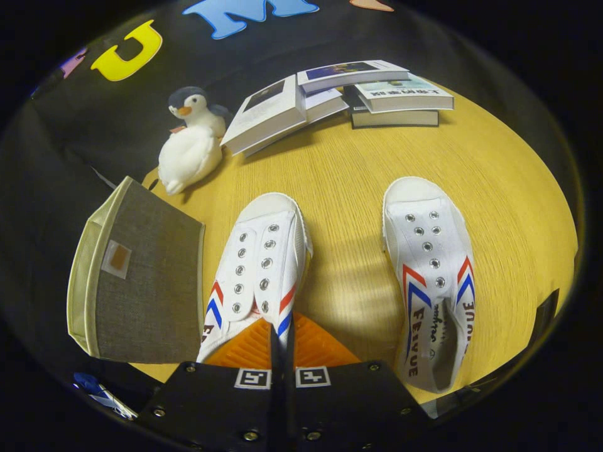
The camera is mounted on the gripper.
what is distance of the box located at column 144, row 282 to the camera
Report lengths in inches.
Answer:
About 7.3in.
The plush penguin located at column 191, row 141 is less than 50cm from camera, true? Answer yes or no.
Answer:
yes
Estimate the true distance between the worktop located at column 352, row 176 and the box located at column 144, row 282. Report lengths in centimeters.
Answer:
The distance is about 31.5cm.
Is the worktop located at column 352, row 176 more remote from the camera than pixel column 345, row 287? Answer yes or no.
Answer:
yes
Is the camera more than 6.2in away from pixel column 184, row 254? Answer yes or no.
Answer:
yes
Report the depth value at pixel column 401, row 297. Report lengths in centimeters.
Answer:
18.2cm or so.
